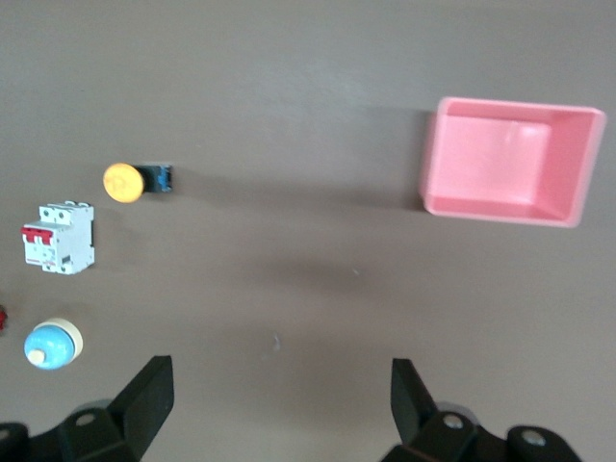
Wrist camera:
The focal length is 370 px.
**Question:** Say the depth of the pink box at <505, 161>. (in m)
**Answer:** 0.417 m

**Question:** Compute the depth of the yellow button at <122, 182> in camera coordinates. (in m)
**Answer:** 0.366 m

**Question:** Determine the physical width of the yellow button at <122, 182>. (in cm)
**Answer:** 4.0 cm

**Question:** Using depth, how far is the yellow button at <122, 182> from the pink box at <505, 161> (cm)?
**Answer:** 41.0 cm

